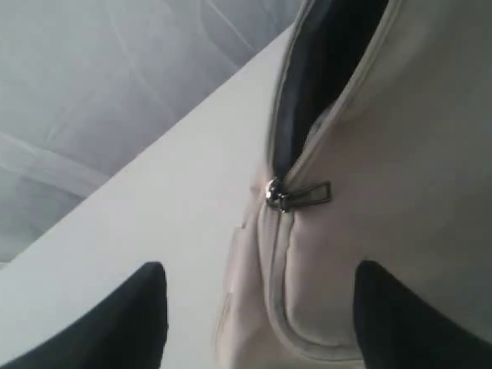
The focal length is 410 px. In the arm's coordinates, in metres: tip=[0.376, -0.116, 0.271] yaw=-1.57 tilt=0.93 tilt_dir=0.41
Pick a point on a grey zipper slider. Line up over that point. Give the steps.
Grey zipper slider: at (282, 200)
Where the gripper would land: (410, 355)
Offset right in the image ~ -0.019 m
Offset up in the image ~ 0.058 m
Image right, in the arm's axes = (cos(yaw), sin(yaw)) = (cos(-1.57), sin(-1.57)) = (0.001, -1.000)
Image up, in the arm's axes = (-sin(yaw), cos(yaw)) = (1.000, 0.001)
Move = offset right * image right + offset up * image up = -0.019 * (0.001, -1.000) + 0.058 * (1.000, 0.001) = (0.058, 0.019) m
Goal = tip + move = (0.376, -0.116) + (0.058, 0.019) = (0.434, -0.097) m
Distance to move = sqrt(0.058**2 + 0.019**2) = 0.061 m
Already lined up (within 0.02 m)? 0.061 >= 0.02, so no
